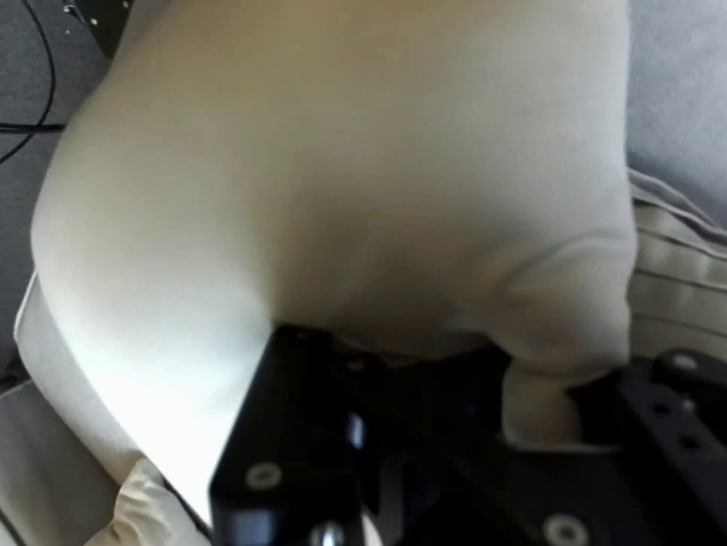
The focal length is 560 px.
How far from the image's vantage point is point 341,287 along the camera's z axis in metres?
0.123

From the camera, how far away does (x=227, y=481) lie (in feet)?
0.283

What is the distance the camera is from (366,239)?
117 mm

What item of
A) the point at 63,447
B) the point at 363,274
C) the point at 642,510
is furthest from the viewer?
the point at 63,447

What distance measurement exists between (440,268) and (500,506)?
0.050 metres

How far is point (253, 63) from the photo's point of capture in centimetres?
12.1

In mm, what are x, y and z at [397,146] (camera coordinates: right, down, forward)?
(7, -25, 110)

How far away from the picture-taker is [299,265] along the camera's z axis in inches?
4.94

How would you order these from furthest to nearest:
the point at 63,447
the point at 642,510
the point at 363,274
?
1. the point at 63,447
2. the point at 363,274
3. the point at 642,510

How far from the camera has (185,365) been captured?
14.7 cm

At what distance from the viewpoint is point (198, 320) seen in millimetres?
141

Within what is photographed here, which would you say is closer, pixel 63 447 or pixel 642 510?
pixel 642 510

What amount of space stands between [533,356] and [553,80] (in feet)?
0.177

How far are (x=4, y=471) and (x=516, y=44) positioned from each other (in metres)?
0.645

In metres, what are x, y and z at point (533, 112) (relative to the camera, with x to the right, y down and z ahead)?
(0.032, -0.030, 0.103)

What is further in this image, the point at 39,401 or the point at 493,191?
the point at 39,401

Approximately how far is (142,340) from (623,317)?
0.383 feet

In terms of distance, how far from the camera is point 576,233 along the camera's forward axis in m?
0.106

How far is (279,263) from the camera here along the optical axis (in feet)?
0.417

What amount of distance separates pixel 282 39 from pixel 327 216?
38 millimetres

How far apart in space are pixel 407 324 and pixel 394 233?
2.2 cm

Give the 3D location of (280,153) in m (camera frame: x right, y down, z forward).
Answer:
(-0.017, -0.025, 0.121)

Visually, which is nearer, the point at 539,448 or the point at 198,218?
the point at 539,448
